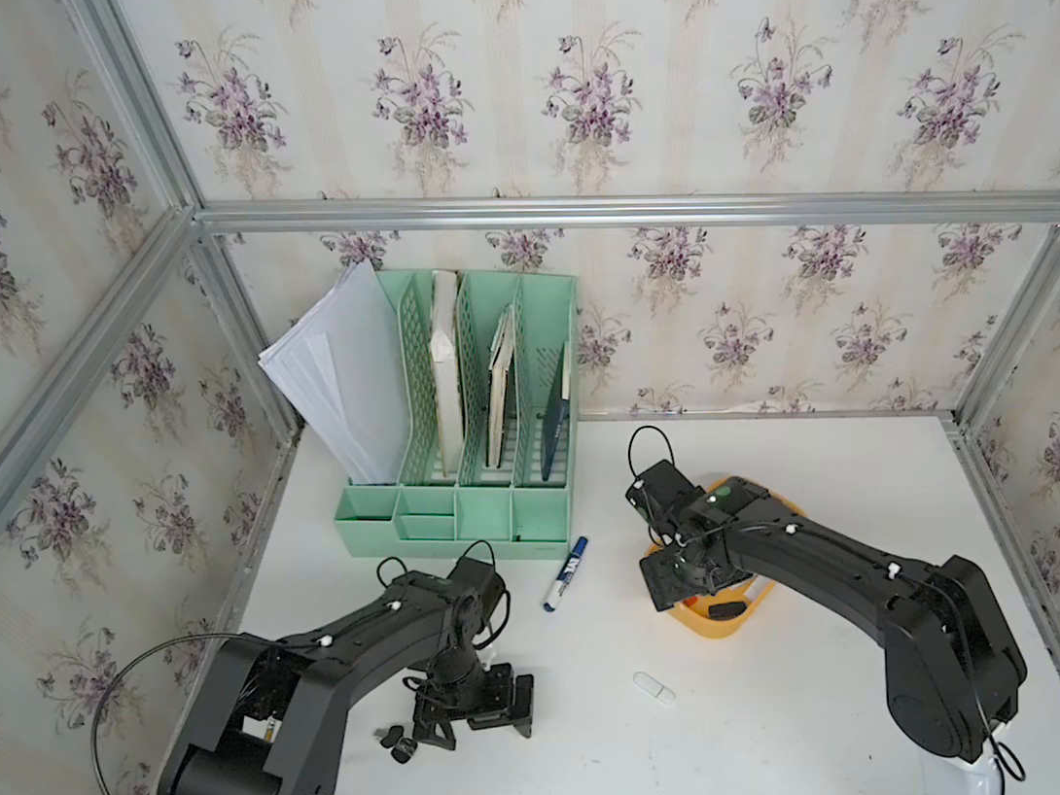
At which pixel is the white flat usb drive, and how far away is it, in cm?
(732, 688), 92.3 cm
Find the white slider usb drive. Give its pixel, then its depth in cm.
(599, 764), 85.9 cm
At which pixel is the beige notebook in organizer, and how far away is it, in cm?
(504, 343), 103.0 cm
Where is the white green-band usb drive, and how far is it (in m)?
(662, 667), 0.930 m
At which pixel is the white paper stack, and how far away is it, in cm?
(343, 364), 97.1 cm
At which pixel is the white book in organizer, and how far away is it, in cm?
(446, 339), 94.5 cm
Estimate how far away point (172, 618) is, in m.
0.950
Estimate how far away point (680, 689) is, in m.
0.915
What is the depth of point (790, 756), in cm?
86.4
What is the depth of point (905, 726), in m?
0.555
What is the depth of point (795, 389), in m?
1.252
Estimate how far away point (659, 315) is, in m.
1.130
